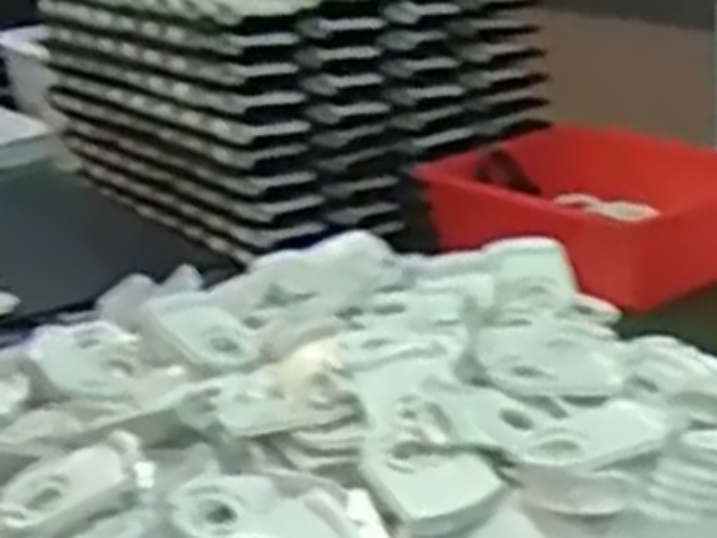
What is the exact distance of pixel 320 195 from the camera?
1.34 m

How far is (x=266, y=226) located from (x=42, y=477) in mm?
545

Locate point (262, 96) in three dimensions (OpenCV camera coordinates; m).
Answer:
(-0.087, -0.157, 1.278)

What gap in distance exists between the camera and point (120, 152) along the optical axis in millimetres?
1547

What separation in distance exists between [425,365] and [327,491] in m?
0.11

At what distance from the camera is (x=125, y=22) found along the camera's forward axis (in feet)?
4.49

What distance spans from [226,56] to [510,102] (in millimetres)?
331

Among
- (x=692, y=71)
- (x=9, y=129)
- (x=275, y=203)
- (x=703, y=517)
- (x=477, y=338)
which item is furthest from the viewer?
(x=9, y=129)

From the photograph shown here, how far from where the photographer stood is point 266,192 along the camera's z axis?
1.31 metres

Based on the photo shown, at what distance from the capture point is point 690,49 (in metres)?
1.59

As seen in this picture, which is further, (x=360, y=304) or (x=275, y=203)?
(x=275, y=203)

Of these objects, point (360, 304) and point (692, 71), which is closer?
point (360, 304)

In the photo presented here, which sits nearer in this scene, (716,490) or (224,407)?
(716,490)

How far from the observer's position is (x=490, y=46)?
4.615ft

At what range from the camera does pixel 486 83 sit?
1416mm

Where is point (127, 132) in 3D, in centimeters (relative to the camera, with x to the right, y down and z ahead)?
(-24.4, -14.4, 148.9)

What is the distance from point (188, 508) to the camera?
2.413 feet

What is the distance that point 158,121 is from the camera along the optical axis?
4.684 feet

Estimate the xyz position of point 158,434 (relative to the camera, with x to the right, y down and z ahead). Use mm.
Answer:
(-120, 99, 831)

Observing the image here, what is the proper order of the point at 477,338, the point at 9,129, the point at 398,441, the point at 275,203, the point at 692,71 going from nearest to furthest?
the point at 398,441 → the point at 477,338 → the point at 275,203 → the point at 692,71 → the point at 9,129

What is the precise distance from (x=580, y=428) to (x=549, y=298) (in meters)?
0.26

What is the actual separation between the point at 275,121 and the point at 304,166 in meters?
0.06

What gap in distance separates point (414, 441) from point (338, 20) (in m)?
0.64
